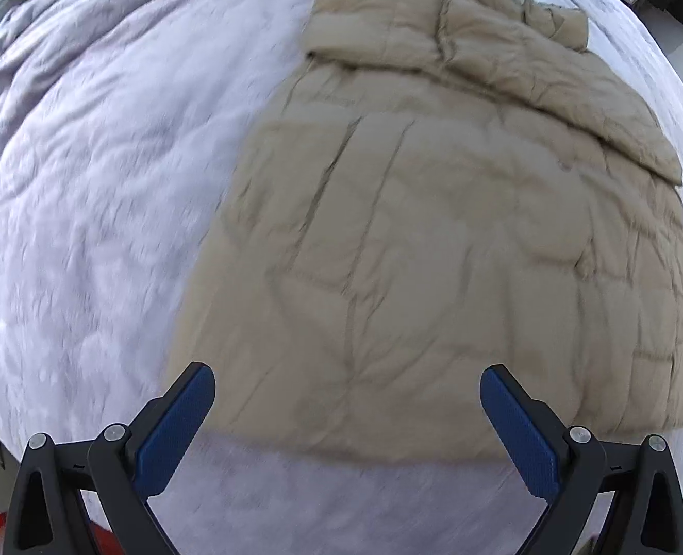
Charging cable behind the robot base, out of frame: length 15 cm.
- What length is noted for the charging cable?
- The charging cable is noted as 15 cm long.
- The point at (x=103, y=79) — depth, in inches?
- 10.3 in
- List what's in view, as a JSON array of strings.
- ["beige quilted fabric item", "pale lavender cover", "black gripper fingers with blue pads", "red patch at the bottom left edge"]
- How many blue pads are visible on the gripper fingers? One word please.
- Two
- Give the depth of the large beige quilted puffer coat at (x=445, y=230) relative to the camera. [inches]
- 7.7 in
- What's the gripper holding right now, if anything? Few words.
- Nothing, it's open
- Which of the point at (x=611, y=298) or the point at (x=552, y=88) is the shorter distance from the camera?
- The point at (x=611, y=298)
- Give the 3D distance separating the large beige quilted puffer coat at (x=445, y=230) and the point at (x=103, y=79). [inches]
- 17.3 in
